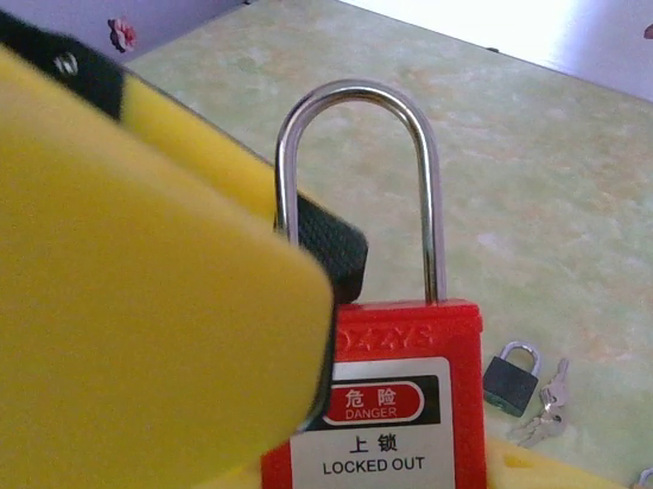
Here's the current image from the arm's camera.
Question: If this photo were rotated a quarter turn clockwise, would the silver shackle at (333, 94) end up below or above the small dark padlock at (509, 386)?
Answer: above

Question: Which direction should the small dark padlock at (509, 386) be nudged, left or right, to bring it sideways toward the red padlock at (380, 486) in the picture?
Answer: left

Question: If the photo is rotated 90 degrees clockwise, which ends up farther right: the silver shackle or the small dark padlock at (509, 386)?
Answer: the silver shackle

